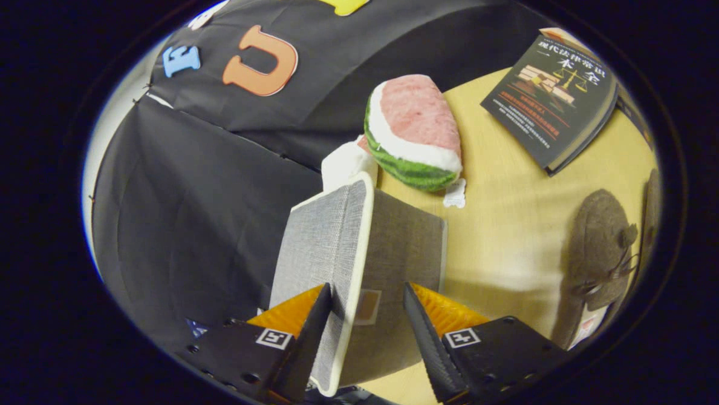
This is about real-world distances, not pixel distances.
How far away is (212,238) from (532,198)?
3.789 ft

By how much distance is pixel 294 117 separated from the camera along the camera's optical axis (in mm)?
671

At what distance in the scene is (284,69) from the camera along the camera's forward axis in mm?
454

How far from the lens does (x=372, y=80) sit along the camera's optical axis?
18.47 inches

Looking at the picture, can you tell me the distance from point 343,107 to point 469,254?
624 mm

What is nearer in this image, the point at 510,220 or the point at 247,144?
the point at 510,220

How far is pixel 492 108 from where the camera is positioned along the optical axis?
0.708 feet

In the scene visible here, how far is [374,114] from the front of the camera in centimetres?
29.8

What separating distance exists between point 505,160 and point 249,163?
3.261 ft

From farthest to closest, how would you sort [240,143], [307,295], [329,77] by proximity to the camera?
[240,143] > [329,77] > [307,295]

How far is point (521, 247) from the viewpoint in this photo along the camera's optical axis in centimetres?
16.6

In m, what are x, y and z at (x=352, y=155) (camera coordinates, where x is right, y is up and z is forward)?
(-0.015, 0.115, 0.406)

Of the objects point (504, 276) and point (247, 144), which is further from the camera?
point (247, 144)

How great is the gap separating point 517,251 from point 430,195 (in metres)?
0.185

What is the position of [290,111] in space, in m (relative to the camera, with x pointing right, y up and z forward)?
(-0.272, 0.400, 0.639)

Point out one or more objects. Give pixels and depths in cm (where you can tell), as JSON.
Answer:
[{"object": "watermelon-slice plush", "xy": [413, 132], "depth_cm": 24.1}, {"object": "wooden table", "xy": [513, 223], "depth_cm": 18.8}, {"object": "dark book", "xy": [552, 102]}, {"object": "brown felt shoe", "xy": [604, 253]}]

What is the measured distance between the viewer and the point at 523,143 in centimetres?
16.9

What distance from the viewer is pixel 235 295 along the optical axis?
2.636 ft
